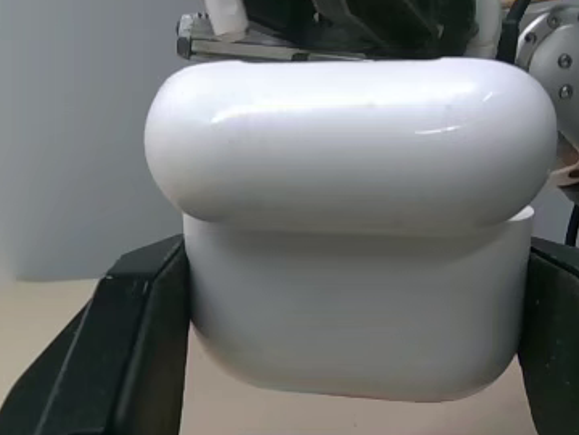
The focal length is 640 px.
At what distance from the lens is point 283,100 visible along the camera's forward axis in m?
0.075

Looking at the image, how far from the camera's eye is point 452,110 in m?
0.071

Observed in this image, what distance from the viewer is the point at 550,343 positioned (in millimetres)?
83

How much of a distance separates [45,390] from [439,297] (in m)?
0.050

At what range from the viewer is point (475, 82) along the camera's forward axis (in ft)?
0.238

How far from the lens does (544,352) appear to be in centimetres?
8.5

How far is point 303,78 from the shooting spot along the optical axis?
0.252 feet

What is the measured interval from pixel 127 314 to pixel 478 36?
0.489 ft

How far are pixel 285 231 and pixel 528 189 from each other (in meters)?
0.032

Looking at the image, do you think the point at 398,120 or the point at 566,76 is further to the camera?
the point at 566,76

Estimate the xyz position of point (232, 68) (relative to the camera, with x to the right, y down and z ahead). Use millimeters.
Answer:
(-7, -19, 80)

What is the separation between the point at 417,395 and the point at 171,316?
0.122 ft

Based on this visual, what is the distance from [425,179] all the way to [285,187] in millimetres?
16

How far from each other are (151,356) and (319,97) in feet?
0.118

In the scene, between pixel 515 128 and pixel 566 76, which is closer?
pixel 515 128

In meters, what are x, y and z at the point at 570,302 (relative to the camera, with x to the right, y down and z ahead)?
(0.035, 0.011, 0.079)

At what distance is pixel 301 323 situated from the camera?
0.091 metres

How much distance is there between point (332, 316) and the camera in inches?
3.52

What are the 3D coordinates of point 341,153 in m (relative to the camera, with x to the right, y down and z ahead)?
(0.006, -0.007, 0.073)

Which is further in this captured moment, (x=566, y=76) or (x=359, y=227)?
(x=566, y=76)

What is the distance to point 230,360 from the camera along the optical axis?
9.5 cm
